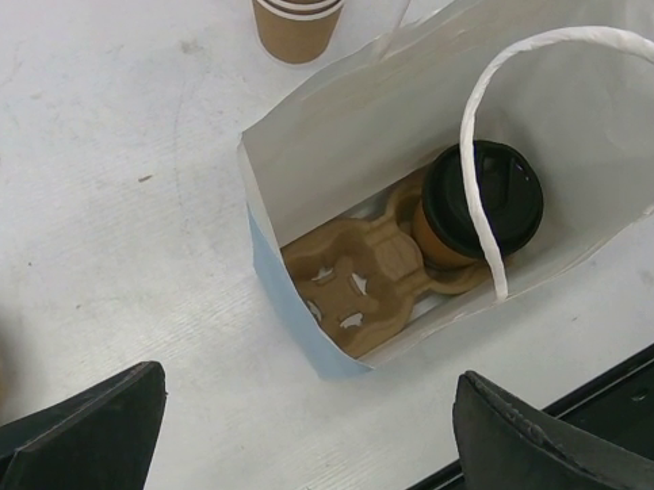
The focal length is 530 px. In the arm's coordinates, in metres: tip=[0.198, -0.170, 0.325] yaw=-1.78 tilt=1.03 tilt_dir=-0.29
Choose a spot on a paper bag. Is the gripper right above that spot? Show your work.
Paper bag: pixel (605, 127)
Spot straight below the gripper: (276, 387)
Gap right in the image ≈ 0.183 m
Gap up in the image ≈ 0.150 m
Image right, in the arm's axes = (cos(yaw), sin(yaw)) = (cos(-1.78), sin(-1.78)) = (-0.208, -0.978)
Image up, in the arm's axes = (-sin(yaw), cos(yaw)) = (0.978, -0.208)
Move = gap right · image right + gap up · image up = 0.183 · (-0.208, -0.978) + 0.150 · (0.978, -0.208) = (0.109, -0.210) m
Target = tip + move = (0.198, -0.170) + (0.109, -0.210) = (0.307, -0.380) m
Distance to move = √(0.109² + (-0.210)²) = 0.237 m
Lined up (within 0.02 m)? 0.237 ≥ 0.02, so no
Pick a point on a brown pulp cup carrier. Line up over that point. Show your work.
Brown pulp cup carrier: pixel (359, 274)
Spot straight below the gripper: (276, 387)
Gap right in the image ≈ 0.070 m
Gap up in the image ≈ 0.100 m
Image right, in the arm's axes = (cos(yaw), sin(yaw)) = (cos(-1.78), sin(-1.78)) = (-0.208, -0.978)
Image up, in the arm's axes = (-sin(yaw), cos(yaw)) = (0.978, -0.208)
Move = gap right · image right + gap up · image up = 0.070 · (-0.208, -0.978) + 0.100 · (0.978, -0.208) = (0.083, -0.089) m
Target = tip + move = (0.198, -0.170) + (0.083, -0.089) = (0.281, -0.259) m
Distance to move = √(0.083² + (-0.089)²) = 0.122 m
Lined up before moving (within 0.02 m)? 0.122 ≥ 0.02, so no
